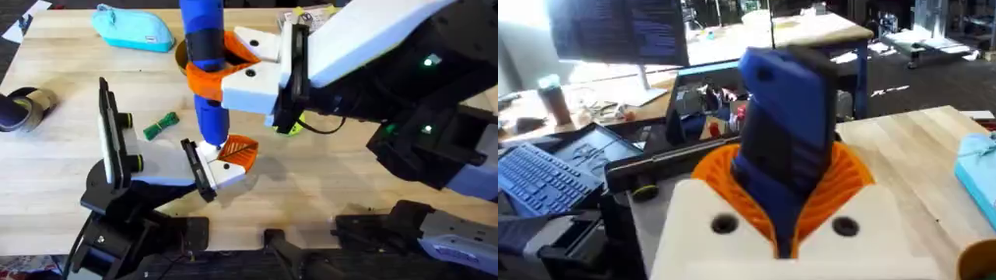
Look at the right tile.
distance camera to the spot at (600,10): 131 centimeters
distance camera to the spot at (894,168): 77 centimeters
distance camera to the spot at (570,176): 83 centimeters
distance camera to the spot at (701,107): 233 centimeters
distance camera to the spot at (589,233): 38 centimeters
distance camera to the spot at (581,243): 37 centimeters
